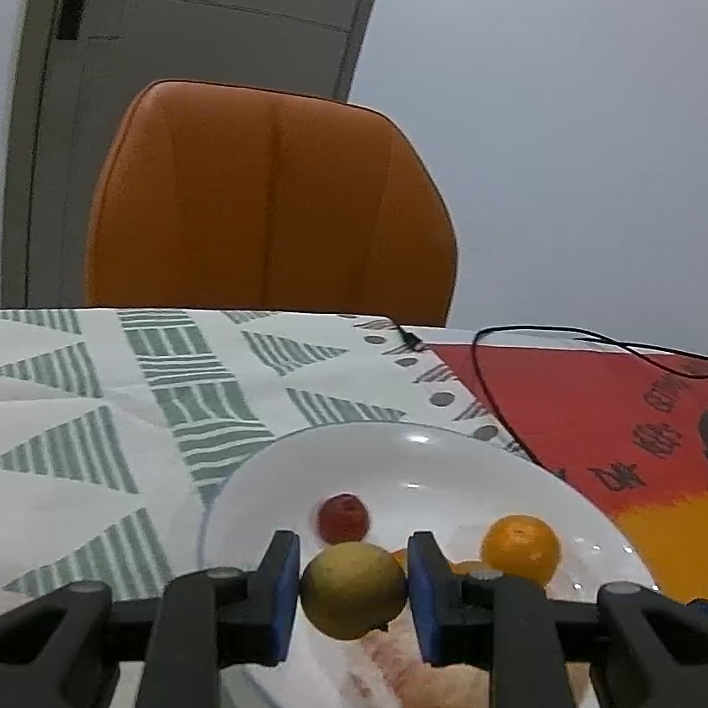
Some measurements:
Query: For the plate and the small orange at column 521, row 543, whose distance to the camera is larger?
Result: The plate.
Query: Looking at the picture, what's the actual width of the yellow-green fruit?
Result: 2.3 cm.
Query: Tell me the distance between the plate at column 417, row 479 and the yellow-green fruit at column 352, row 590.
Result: 19.6 cm.
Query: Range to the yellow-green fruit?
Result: 12.9 cm.
